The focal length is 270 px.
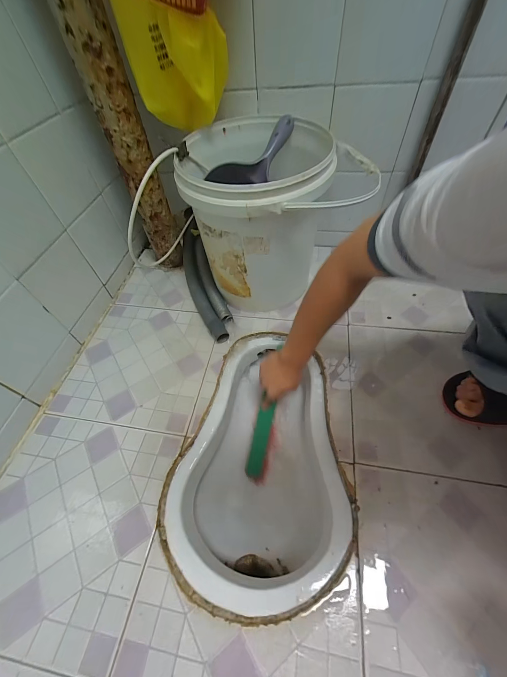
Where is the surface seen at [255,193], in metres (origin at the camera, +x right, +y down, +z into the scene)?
(0.003, -0.216, 0.399)

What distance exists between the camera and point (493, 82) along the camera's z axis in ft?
1.544

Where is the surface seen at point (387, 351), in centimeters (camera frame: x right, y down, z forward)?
(29.1, 2.9, 57.9)

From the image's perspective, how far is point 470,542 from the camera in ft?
1.225

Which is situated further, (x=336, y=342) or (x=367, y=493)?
(x=336, y=342)

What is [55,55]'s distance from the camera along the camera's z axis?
44.8 cm

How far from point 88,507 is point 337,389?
477 mm

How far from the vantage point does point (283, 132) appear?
52.3 cm

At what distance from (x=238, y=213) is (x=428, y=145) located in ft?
1.426

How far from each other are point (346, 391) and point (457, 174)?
1.325ft

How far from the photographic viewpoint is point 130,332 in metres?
0.644

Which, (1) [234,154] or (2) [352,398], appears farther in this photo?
(1) [234,154]

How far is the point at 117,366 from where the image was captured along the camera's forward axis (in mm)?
589

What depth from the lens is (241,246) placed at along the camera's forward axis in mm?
490

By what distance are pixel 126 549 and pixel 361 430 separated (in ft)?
1.381

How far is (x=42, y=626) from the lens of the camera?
0.351m

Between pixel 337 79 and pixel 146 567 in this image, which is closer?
pixel 146 567

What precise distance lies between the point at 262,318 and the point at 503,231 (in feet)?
1.565

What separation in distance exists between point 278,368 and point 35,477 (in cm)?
45.9

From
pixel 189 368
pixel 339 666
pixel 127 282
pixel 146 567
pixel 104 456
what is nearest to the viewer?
pixel 339 666

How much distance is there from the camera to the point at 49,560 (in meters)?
0.391

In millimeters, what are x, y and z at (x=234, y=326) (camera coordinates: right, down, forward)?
(-44, -29, 634)

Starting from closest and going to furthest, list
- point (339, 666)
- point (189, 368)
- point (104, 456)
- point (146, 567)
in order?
1. point (339, 666)
2. point (146, 567)
3. point (104, 456)
4. point (189, 368)
